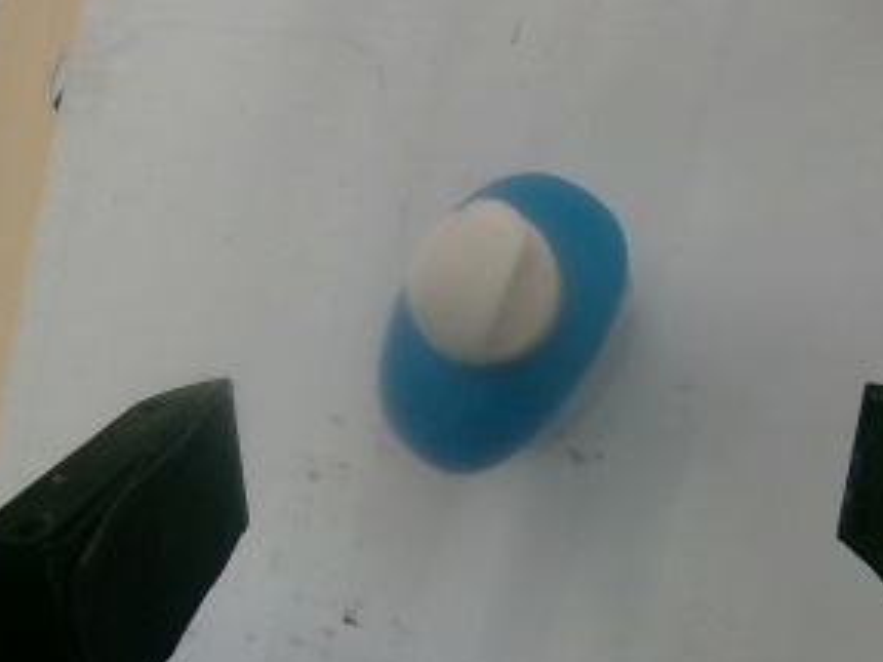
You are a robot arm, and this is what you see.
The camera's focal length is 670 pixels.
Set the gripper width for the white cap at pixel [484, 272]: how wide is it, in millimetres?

30 millimetres.

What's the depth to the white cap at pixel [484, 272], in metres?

0.132 metres.

